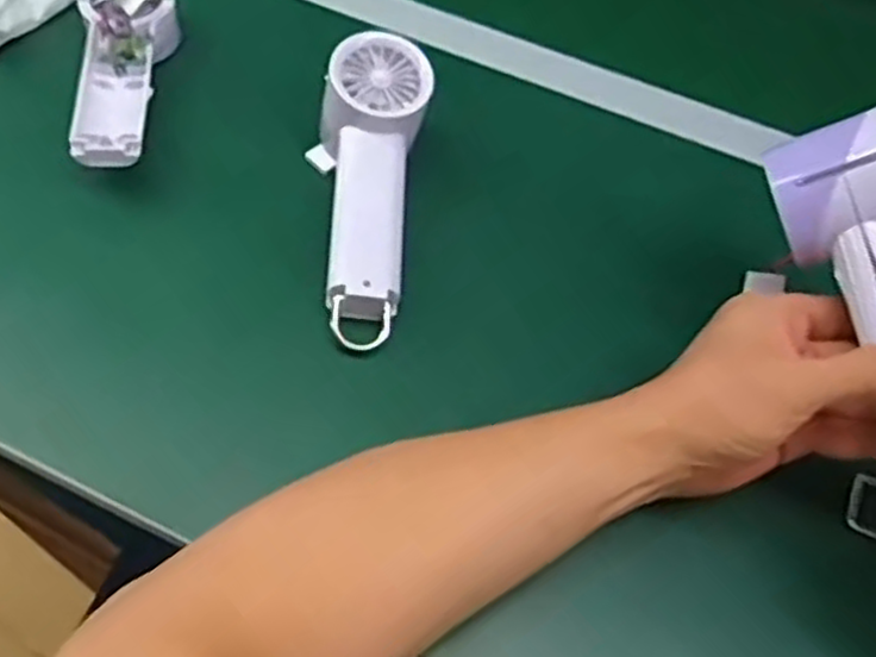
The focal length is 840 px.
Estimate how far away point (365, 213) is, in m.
0.486
